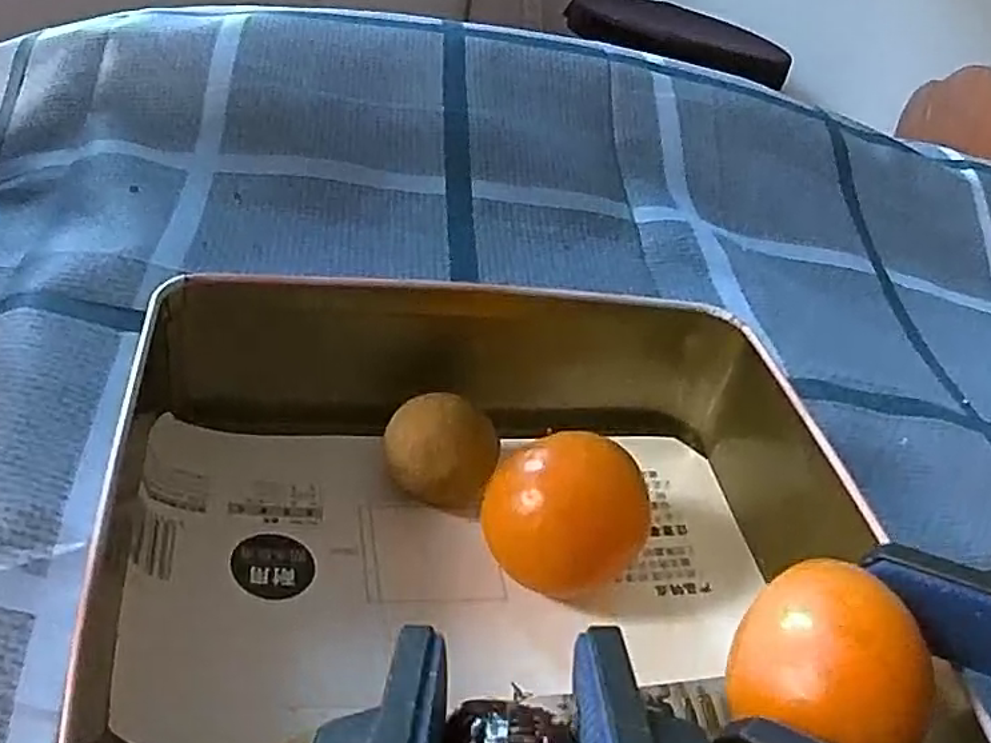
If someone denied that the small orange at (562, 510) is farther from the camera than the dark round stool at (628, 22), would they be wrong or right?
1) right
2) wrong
1
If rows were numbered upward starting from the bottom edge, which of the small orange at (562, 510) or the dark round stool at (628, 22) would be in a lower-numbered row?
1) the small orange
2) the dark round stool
1
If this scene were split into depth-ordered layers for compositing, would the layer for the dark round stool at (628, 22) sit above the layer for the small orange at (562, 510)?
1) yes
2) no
2
